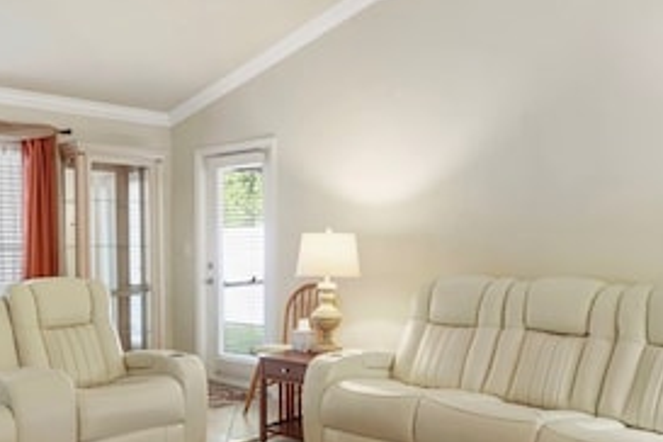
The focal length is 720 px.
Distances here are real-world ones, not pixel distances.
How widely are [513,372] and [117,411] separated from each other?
194 centimetres

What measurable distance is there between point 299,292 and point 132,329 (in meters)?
1.71

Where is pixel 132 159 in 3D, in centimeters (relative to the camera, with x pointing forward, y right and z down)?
(587, -166, -51)

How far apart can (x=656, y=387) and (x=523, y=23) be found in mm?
2038

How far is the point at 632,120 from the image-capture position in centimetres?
368

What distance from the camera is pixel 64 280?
410 cm

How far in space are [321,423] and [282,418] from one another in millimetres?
881

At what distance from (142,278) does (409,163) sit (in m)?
2.66

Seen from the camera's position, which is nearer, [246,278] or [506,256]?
[506,256]

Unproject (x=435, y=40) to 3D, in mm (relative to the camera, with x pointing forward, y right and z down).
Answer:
(4426, 616, -1092)

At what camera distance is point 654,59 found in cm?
360

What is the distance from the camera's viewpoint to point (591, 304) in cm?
347

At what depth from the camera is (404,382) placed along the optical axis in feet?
12.7

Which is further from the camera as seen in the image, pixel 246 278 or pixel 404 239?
pixel 246 278

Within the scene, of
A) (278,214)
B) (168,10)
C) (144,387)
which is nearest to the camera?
(144,387)

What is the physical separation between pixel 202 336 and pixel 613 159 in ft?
11.9

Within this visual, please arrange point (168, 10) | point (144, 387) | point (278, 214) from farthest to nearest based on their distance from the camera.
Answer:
point (278, 214) > point (168, 10) > point (144, 387)

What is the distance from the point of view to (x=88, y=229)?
5606 mm

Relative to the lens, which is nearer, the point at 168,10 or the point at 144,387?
the point at 144,387

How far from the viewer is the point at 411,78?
4556 millimetres

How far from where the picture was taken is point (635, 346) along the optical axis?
3260 mm

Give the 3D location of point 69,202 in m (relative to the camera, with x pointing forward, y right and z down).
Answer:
(5.52, -2.07, -0.14)

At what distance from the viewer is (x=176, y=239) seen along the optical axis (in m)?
6.23
